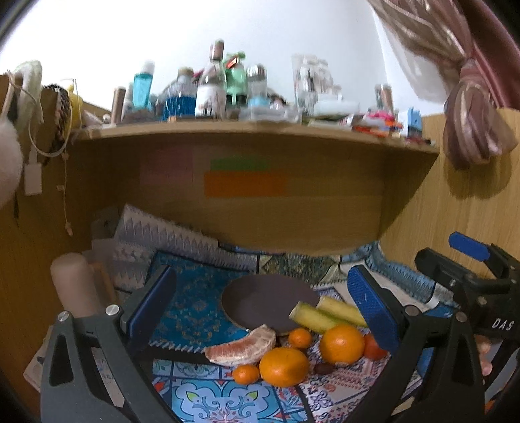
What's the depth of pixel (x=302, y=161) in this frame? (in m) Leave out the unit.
0.506
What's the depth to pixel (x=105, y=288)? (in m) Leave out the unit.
0.290
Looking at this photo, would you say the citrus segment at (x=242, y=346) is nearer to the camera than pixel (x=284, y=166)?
Yes
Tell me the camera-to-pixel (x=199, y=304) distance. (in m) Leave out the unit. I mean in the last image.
0.366
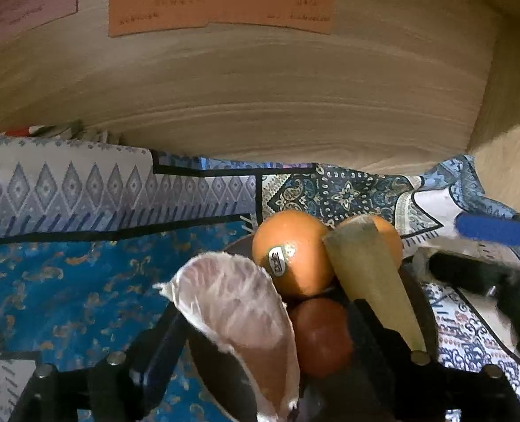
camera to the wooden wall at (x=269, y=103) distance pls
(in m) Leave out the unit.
0.260
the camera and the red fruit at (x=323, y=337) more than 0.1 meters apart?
Yes
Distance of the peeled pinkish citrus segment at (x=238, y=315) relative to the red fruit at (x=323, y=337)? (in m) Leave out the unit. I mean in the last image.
0.061
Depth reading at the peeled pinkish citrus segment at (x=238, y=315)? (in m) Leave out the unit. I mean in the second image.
0.114
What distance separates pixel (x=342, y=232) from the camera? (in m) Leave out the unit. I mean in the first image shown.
0.566
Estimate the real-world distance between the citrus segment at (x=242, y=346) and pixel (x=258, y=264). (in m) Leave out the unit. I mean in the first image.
0.277
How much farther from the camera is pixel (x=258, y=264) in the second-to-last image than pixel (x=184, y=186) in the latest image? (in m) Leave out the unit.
0.281
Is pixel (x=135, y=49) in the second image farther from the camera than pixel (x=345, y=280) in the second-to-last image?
No
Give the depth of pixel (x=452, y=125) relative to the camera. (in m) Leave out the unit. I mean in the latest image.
0.338
